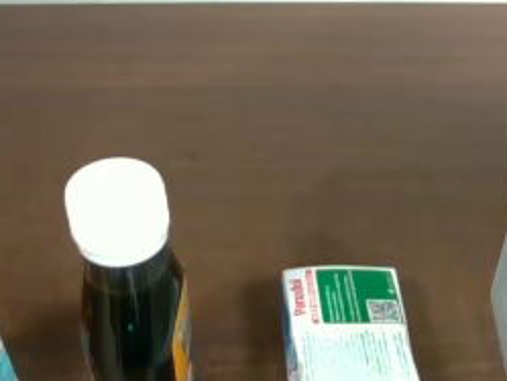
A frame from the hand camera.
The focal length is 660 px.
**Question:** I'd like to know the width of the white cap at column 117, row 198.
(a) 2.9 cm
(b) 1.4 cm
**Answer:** (a)

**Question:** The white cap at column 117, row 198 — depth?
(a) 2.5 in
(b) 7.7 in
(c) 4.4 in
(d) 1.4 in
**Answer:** (b)

